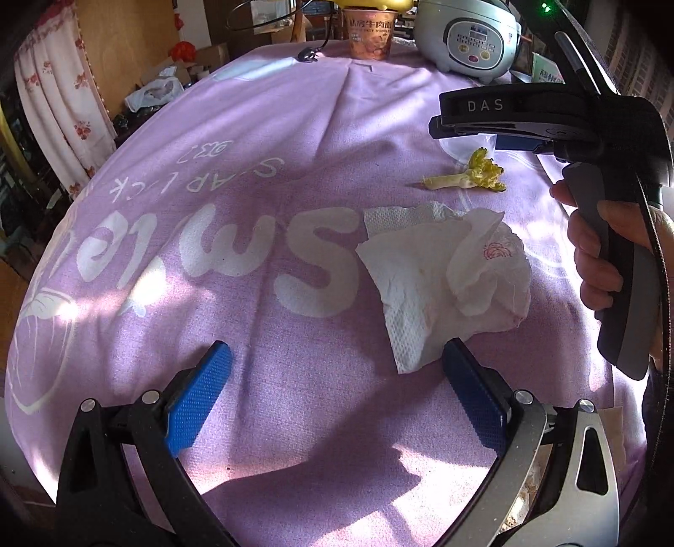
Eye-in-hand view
Q1. Of the two, the point at [324, 462] and the point at [195, 341], which is closest to the camera?
A1. The point at [324, 462].

Q2. whats closer to the camera the point at [555, 278] or the point at [382, 441]
A2. The point at [382, 441].

Q3. How far into the scene is the point at [305, 473], counting from the camera? (Unit: cm)
A3. Roughly 8.2 cm.

Q4. From this vantage point, how far off is the point at [537, 368]? (Unit: cm)
A4. Roughly 10.2 cm.

Q5. What's the distance to the point at [392, 430] from the camera position? (Unit: cm)
A5. Roughly 9.3 cm.

Q6. how far is it the point at [305, 473] to the point at [537, 368]
(Unit: cm)
A6. Roughly 12.7 cm.

Q7. From the point at [555, 278], how far is the point at [195, 341]? (Unit: cm)
A7. Roughly 22.1 cm.

